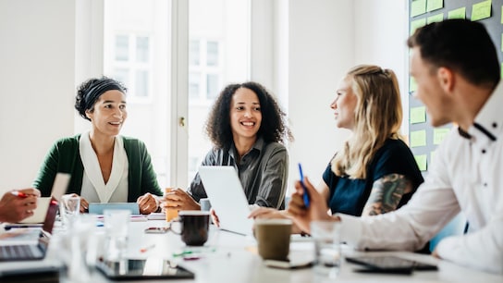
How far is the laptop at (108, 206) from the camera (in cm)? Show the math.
Edges: (88, 208), (139, 208)
Actual span ≈ 21.5 cm
Span in pixels = 139 - 88 = 51 px
Focal length ≈ 600 px
Distance = focal length × actual span / span in pixels = 600 × 21.5 / 51 = 252.9 cm
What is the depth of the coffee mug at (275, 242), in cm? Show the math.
Edges: (272, 219), (272, 260)
Actual span ≈ 9.6 cm
Span in pixels = 260 - 219 = 41 px
Distance = focal length × actual span / span in pixels = 600 × 9.6 / 41 = 140.5 cm
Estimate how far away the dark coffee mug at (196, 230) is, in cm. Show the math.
Edges: (194, 210), (194, 246)
Actual span ≈ 10.0 cm
Span in pixels = 246 - 210 = 36 px
Distance = focal length × actual span / span in pixels = 600 × 10.0 / 36 = 166.7 cm
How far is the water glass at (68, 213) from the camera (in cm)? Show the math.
Edges: (71, 193), (69, 229)
Actual span ≈ 12.3 cm
Span in pixels = √((71 - 69)² + (229 - 193)²) = 36 px
Distance = focal length × actual span / span in pixels = 600 × 12.3 / 36 = 205.0 cm
